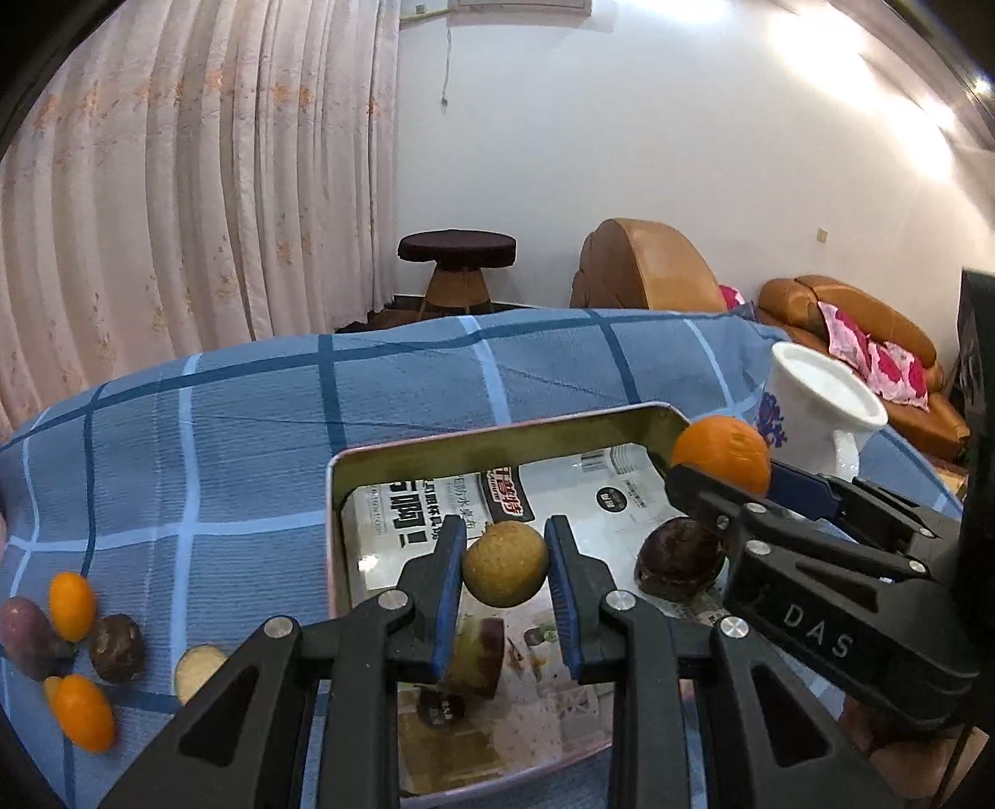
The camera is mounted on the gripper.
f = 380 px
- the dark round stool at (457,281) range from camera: 73.1 inches
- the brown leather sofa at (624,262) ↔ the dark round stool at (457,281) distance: 38.3 inches
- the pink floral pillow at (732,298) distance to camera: 59.2 inches
